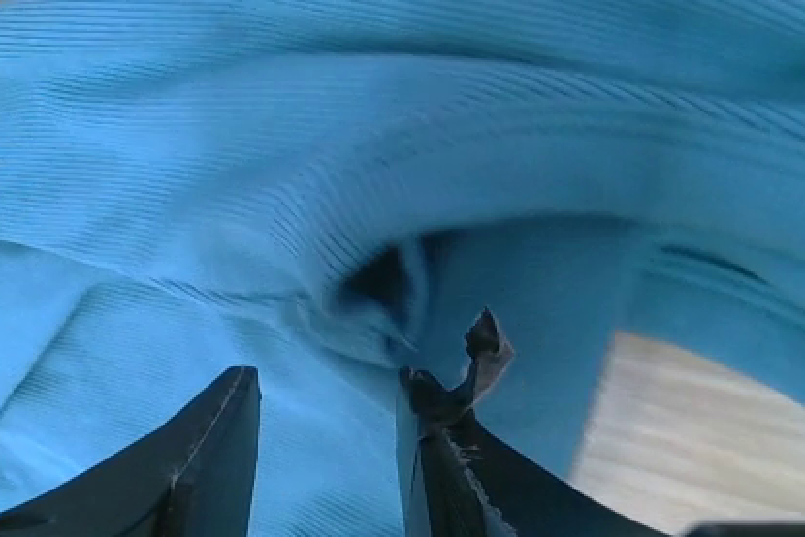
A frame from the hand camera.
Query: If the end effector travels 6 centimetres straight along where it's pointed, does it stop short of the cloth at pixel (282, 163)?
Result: no
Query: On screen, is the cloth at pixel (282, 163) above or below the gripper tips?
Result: above
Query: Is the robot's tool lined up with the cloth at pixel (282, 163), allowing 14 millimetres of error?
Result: no
